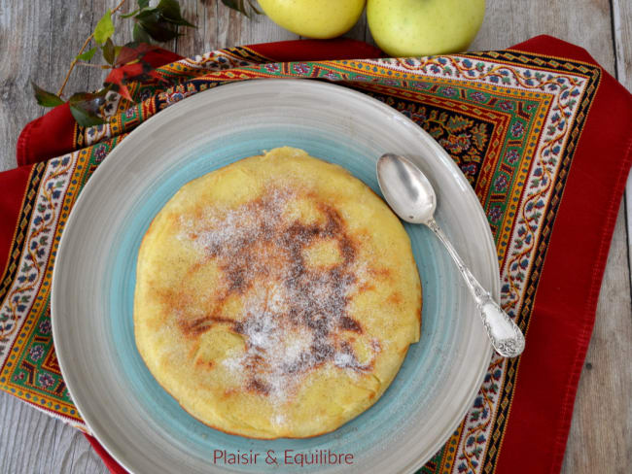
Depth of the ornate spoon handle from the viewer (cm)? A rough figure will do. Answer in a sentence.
The ornate spoon handle sits about 43cm away.
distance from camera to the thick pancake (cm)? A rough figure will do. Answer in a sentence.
It's 43cm away.
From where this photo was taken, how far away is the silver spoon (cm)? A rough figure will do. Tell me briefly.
45cm from the camera.
